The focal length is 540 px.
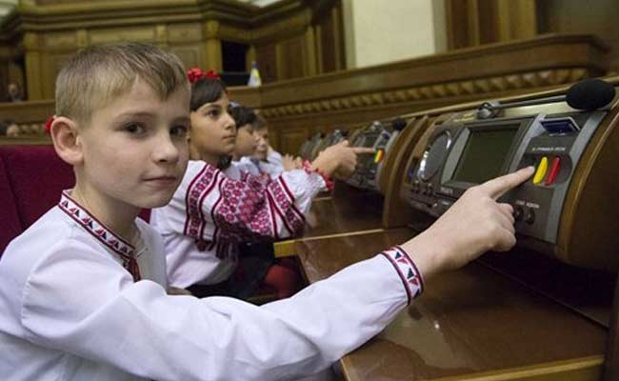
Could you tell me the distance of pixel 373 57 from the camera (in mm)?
4047

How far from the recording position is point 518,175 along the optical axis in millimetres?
644

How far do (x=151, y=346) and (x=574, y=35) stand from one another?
7.73 feet

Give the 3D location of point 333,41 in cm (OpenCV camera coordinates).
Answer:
(25, -152, 556)

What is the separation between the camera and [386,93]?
10.2 ft

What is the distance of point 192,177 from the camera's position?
132cm

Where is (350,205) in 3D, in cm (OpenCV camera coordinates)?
(13, 4, 166)

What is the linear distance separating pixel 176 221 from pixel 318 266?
64 centimetres

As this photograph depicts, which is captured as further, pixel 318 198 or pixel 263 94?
pixel 263 94

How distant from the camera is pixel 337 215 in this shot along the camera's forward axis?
4.80 ft

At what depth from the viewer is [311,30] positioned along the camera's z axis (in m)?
6.09

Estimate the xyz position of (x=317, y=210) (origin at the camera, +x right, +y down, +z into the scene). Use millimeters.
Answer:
(24, 61, 1607)

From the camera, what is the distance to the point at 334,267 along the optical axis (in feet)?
2.85

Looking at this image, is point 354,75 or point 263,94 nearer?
point 354,75

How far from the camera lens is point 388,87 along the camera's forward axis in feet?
10.1

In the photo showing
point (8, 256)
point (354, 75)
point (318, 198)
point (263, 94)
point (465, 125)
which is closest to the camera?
point (8, 256)

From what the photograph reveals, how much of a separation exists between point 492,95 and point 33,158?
201 centimetres

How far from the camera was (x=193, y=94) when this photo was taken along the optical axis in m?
1.60

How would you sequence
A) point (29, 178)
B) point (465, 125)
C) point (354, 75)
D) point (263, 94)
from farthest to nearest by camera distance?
point (263, 94) → point (354, 75) → point (29, 178) → point (465, 125)

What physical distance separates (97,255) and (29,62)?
689 cm

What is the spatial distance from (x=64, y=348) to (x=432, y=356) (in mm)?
405

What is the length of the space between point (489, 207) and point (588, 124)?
0.14 meters

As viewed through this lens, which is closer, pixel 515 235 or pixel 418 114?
pixel 515 235
